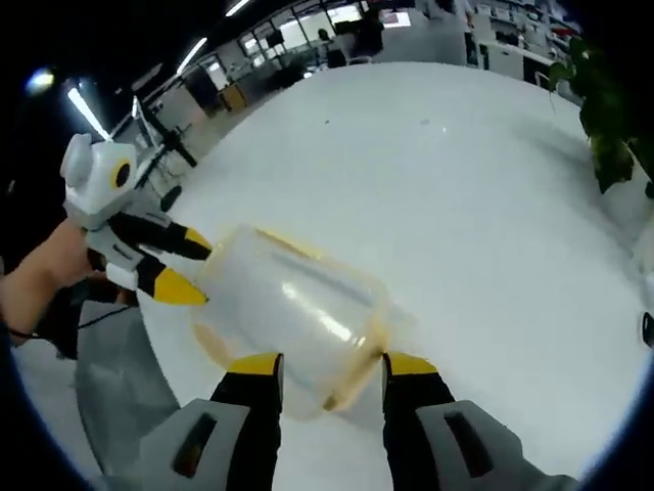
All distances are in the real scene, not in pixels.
Question: need distance the point at 329,192 to the point at 185,194
Answer: Approximately 48.9 centimeters.

Question: If you stretched a string from the point at 392,380 straight to the point at 312,144, how long would it be?
Answer: Estimated: 41.2 centimeters.

Question: Estimate the distance from the camera to the point at 392,380.
Answer: About 7.7 centimeters.

Question: From the camera's viewpoint, is the point at 507,194 closer in than the point at 312,144? Reply YES or NO.
Answer: YES

Question: How far into the scene is the point at 185,194, counting from the camera?
Answer: It's roughly 52.2 centimeters from the lens.

Question: distance camera the point at 301,239
Answer: About 27.0 centimeters from the camera.

Question: what depth is the point at 329,192 at
Answer: Roughly 29.6 centimeters from the viewpoint.

Question: How far is the point at 507,194 to the point at 301,239?
Answer: About 27.5 centimeters.

